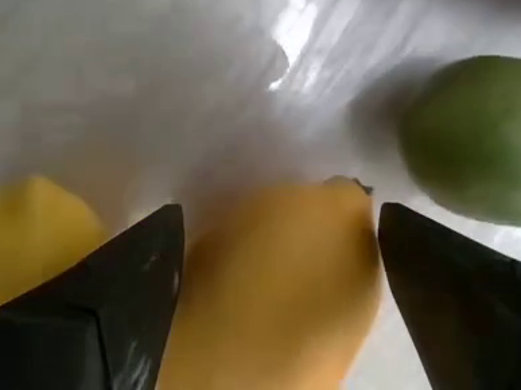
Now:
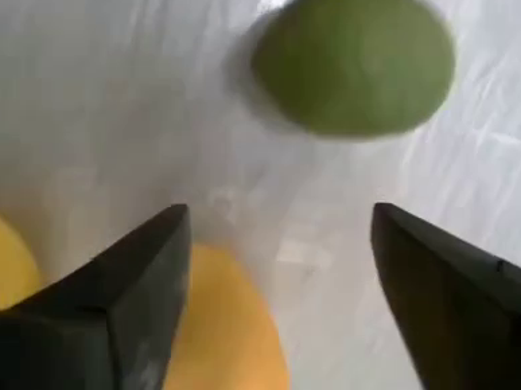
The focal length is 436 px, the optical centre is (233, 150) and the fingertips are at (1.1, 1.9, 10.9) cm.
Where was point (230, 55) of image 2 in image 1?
[361, 97]
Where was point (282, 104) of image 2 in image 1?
[411, 161]
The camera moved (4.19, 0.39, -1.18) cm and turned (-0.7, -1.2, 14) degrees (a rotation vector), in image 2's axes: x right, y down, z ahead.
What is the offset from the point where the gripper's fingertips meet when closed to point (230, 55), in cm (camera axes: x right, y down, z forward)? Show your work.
Same point in image 1: (361, 97)
Lens distortion: small
With the camera's turn undone = (361, 97) rotated by (0.7, 1.2, -14) degrees = (354, 61)
Parallax in x = 354 − 230 = 124 px
Pixels from centre = 354 − 233 = 121 px
Depth = (focal length × move right − pixels from centre × move ahead) ÷ parallax = (436 × 4.19 − 121 × (-1.18)) ÷ 124 = (1826.84 − (-142.78)) ÷ 124 = 1969.62 ÷ 124 = 15.9 cm
Right of the camera = (x − centre x) × depth ÷ focal length = (230 − 233) × 15.9 ÷ 436 = -0.1 cm
Down from the camera = (y − centre y) × depth ÷ focal length = (55 − 150) × 15.9 ÷ 436 = -3.5 cm
Offset = (right, down, depth) − fingertips = (-0.1, -3.5, 15.9) − (1.1, 1.9, 10.9) = (-1.2, -5.4, 5.0) cm
Between the fingers? no
